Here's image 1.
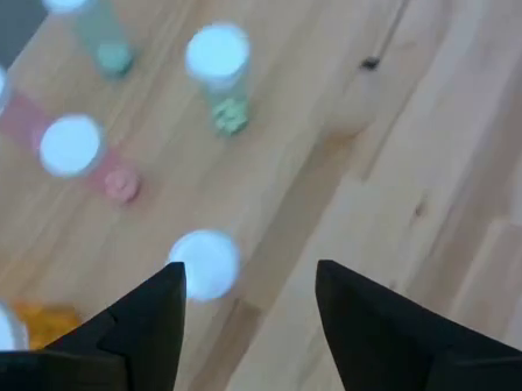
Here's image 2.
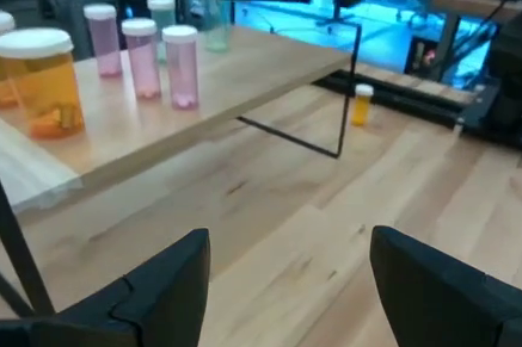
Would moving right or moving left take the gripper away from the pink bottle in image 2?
right
